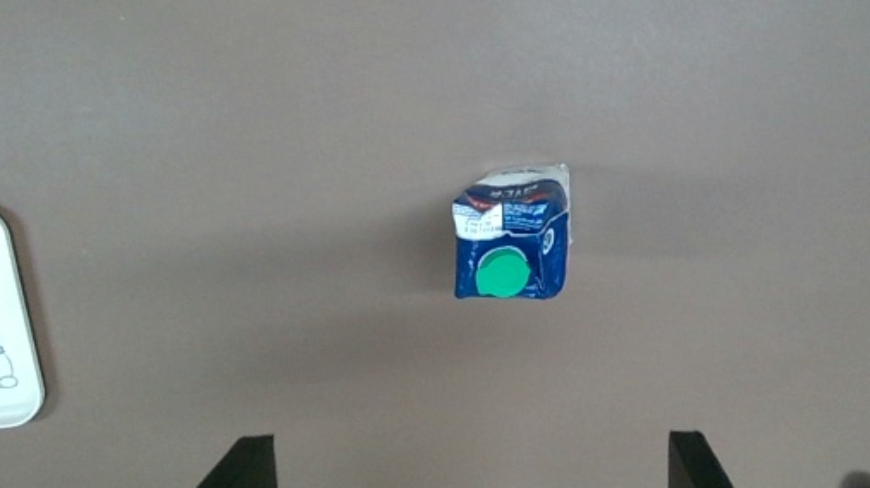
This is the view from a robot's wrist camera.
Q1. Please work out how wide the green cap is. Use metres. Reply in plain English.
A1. It measures about 0.033m.

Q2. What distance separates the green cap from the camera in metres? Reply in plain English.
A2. 0.424m.

